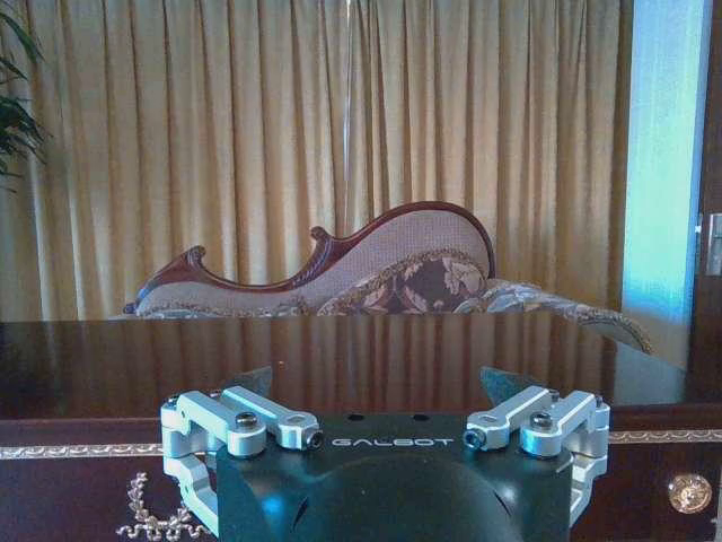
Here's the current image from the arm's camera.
Input: the depth at point (599, 47) in m? Digits only.
Output: 2.51
Input: Point (192, 117) is how far from the camera in m? Digits only.
Output: 2.46
Input: From the camera's point of view, which is nearer: point (687, 459) or point (380, 159)?
Output: point (687, 459)
Input: Which lies at the greater depth: point (616, 252) or point (698, 303)?
Output: point (616, 252)
Input: How long would a straight line from point (155, 107) to point (599, 47) be in m? Digits only.
Output: 2.55
Input: the depth at point (155, 107) in m? Digits only.
Output: 2.45
